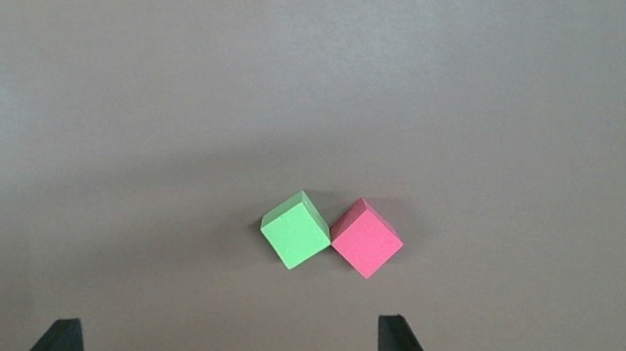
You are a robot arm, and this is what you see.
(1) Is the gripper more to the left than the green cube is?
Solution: Yes
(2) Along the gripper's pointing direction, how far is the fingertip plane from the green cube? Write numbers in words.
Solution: Forty-one centimetres
